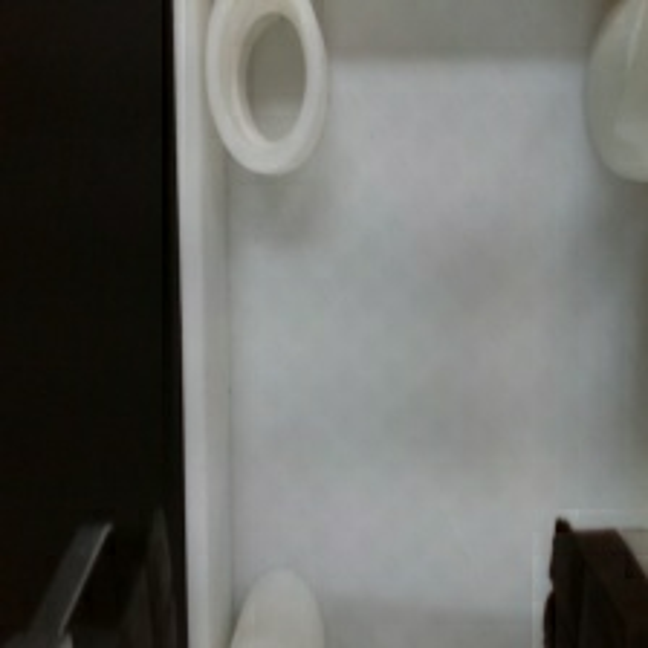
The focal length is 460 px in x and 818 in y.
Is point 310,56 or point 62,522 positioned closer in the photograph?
point 310,56

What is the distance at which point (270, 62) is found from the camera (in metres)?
0.154

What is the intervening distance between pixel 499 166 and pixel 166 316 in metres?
0.120

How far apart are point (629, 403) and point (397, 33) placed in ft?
0.344

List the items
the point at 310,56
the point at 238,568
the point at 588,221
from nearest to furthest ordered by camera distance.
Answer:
the point at 310,56 < the point at 588,221 < the point at 238,568

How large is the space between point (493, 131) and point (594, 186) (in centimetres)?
3.4

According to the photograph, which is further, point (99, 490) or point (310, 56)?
point (99, 490)

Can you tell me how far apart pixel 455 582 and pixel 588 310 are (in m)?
0.070

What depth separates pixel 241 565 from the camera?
0.173 metres

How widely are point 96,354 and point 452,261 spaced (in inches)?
5.15

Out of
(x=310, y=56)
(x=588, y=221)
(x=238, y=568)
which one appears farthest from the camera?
(x=238, y=568)

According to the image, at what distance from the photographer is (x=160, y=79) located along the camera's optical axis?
16.0 centimetres

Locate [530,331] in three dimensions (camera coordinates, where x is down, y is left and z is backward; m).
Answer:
(0.002, -0.069, -0.156)

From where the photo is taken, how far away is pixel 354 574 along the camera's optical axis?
169 millimetres

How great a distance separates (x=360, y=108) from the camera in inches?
6.06

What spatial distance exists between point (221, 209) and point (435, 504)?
0.096 meters

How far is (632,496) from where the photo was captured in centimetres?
15.7

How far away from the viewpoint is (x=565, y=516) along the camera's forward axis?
0.525ft

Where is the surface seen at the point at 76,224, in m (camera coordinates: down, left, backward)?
(-0.019, 0.092, -0.167)

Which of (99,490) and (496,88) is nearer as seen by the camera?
(496,88)

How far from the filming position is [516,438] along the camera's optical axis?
15.9 centimetres

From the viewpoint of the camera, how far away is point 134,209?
0.541 ft

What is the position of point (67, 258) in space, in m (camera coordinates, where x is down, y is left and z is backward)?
(-0.012, 0.096, -0.169)
